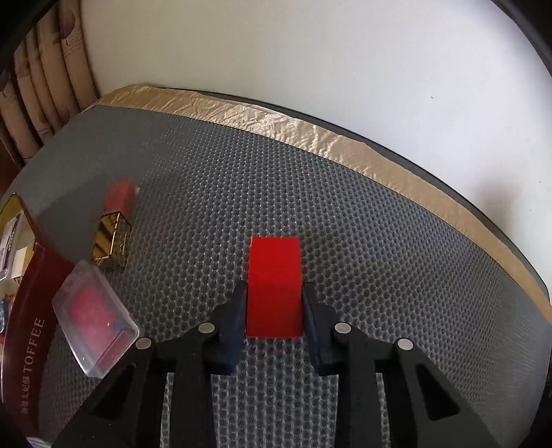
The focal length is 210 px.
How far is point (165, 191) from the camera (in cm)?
17.7
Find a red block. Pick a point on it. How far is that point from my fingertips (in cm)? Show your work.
Where the fingertips would meet: pixel (277, 292), depth: about 12.9 cm
Red block: pixel (275, 308), depth: about 10.6 cm
Forward = object depth - fingertip depth = 10.6 - 12.9 = -2.3 cm
Right of the fingertips: about -0.1 cm
Down from the fingertips: about 0.3 cm
Distance = sqrt(forward^2 + right^2 + down^2) = sqrt((-2.3)^2 + (-0.1)^2 + 0.3^2) = 2.3 cm
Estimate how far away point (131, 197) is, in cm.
16.3
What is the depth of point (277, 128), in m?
0.234
